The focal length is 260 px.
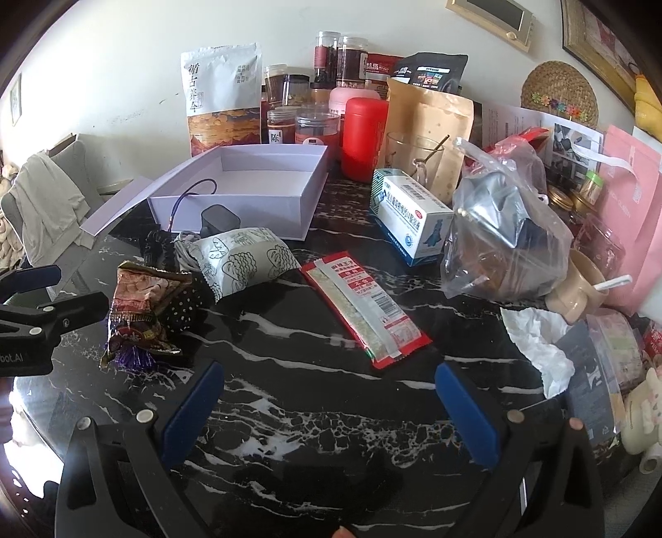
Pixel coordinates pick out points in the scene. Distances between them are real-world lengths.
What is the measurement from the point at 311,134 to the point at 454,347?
0.417 m

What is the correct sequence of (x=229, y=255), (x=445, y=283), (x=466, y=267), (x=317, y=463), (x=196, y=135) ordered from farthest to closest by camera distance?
(x=196, y=135) → (x=445, y=283) → (x=466, y=267) → (x=229, y=255) → (x=317, y=463)

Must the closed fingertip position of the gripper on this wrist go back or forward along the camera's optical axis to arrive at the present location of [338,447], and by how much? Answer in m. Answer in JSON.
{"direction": "forward", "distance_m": 0.022}

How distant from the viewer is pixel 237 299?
0.237 metres

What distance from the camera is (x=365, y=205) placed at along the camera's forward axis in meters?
0.376

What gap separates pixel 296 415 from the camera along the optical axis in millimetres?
166

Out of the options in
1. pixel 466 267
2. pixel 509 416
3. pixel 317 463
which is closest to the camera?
pixel 509 416

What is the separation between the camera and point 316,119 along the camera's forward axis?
0.390 metres

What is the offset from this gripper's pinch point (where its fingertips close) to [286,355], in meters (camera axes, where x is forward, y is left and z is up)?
(0.071, 0.036, -0.020)

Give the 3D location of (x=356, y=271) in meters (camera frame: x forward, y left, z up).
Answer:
(0.260, -0.028, 0.015)

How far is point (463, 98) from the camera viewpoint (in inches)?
9.69

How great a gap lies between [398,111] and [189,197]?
33.5 centimetres

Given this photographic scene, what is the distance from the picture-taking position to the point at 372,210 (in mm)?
338

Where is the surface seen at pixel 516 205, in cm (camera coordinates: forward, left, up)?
(16.7, -16.1, 6.9)

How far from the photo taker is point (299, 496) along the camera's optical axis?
0.124 m

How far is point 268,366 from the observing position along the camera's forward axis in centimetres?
19.2

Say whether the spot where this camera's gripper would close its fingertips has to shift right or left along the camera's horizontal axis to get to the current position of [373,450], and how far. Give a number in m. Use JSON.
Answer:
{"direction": "right", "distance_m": 0.030}

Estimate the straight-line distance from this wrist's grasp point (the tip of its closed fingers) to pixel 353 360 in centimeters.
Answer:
7.8

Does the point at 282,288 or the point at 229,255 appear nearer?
the point at 229,255

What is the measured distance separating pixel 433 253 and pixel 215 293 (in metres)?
0.235

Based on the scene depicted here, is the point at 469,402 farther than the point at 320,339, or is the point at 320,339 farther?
the point at 320,339

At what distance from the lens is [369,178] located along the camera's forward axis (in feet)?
1.378

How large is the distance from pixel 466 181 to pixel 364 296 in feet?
0.503

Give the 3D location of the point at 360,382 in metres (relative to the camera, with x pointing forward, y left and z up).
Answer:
(0.187, -0.025, -0.075)

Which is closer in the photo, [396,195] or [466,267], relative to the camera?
[466,267]

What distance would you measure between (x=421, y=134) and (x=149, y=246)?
1.355 feet

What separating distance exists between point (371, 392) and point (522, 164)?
33.4 centimetres
